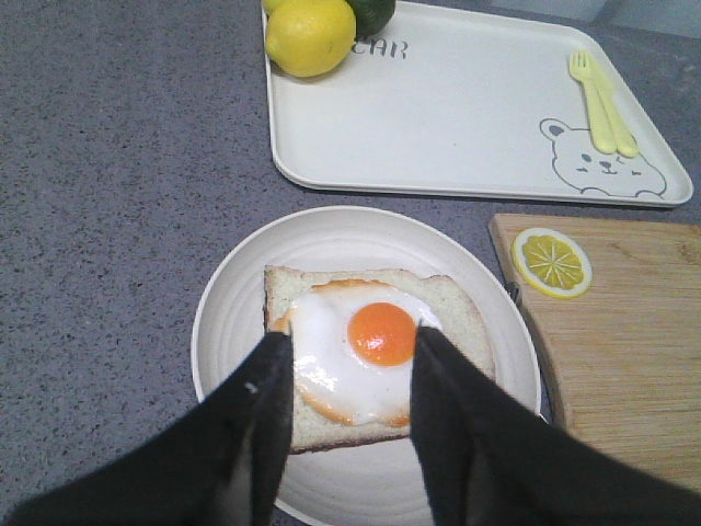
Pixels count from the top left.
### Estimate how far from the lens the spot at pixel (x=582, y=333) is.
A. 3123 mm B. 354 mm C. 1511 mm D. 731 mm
B

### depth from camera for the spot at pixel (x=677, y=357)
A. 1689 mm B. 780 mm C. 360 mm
C

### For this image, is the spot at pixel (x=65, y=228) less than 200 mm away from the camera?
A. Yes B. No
B

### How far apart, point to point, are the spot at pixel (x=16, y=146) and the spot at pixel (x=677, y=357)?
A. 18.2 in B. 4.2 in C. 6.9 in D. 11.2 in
A

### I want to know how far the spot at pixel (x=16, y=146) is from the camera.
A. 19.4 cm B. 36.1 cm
B

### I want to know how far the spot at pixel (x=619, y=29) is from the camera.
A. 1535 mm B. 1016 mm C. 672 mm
C

